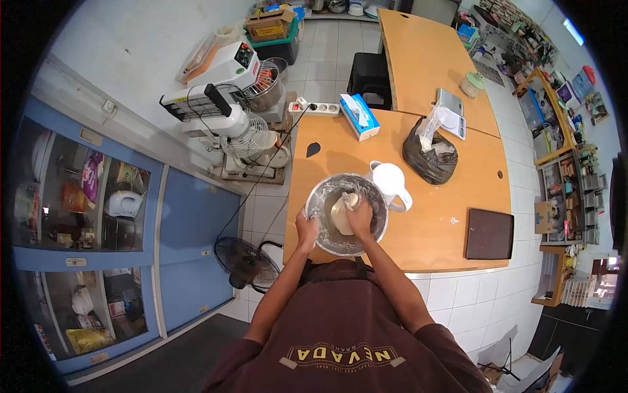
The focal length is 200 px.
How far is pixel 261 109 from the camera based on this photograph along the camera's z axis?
1.449 metres

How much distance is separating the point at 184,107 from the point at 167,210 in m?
0.553

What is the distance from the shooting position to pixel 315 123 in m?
0.853

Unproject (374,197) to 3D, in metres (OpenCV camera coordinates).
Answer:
(0.176, -0.019, 0.617)

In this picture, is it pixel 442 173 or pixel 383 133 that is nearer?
pixel 442 173

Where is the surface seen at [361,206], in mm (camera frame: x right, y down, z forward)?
(123, 7, 557)

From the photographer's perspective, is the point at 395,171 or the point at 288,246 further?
the point at 288,246

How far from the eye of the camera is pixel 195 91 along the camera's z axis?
0.726 m

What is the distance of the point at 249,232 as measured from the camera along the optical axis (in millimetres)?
1547

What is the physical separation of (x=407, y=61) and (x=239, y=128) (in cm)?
105.1

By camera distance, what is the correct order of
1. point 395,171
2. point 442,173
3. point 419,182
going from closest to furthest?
point 395,171, point 442,173, point 419,182

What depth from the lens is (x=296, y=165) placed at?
845 millimetres

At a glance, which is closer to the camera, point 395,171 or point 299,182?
point 395,171

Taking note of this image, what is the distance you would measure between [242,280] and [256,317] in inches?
35.46

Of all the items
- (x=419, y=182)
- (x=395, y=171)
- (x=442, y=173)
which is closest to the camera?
(x=395, y=171)

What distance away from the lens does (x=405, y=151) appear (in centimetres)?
78.5

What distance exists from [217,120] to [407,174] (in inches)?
39.38

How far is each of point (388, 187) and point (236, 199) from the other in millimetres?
1224

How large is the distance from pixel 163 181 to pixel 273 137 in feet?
2.448

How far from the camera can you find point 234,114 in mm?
952

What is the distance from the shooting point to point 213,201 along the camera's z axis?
1.155 meters

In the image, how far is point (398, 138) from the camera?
2.680ft

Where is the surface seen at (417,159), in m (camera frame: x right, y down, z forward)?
(0.400, -0.180, 0.726)
